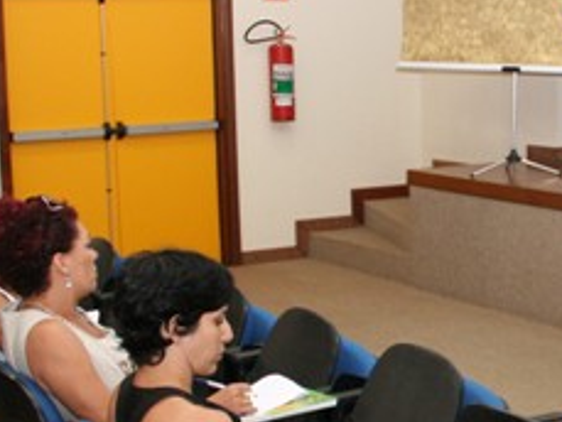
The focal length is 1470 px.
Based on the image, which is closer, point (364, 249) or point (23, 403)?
point (23, 403)

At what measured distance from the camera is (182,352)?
9.87 ft

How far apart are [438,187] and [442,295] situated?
612 millimetres

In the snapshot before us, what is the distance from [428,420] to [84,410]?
825mm

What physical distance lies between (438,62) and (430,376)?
17.0 feet

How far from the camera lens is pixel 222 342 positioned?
3076 mm

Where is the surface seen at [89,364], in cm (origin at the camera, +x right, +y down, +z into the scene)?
(-46, 37, 359)

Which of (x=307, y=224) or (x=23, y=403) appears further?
(x=307, y=224)

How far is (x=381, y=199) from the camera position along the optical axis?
9.97 metres

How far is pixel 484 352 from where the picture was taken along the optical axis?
697 cm

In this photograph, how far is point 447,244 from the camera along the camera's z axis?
8257mm

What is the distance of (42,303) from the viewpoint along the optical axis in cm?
380

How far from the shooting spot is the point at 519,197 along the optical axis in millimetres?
7644

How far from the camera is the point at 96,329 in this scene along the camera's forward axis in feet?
12.7

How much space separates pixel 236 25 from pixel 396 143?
1.40 m

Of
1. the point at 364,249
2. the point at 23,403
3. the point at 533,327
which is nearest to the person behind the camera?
the point at 23,403

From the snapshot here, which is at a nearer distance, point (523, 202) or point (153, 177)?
point (523, 202)

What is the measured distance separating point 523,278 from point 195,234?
2.64 metres

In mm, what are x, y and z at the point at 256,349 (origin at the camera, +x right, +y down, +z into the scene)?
(-75, 423, 4513)

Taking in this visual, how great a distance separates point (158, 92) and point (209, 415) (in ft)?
21.7

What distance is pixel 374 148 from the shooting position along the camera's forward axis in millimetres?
9963

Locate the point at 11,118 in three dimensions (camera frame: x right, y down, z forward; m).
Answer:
(-1.57, -0.53, 8.90)

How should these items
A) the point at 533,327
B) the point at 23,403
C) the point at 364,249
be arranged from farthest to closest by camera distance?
the point at 364,249, the point at 533,327, the point at 23,403
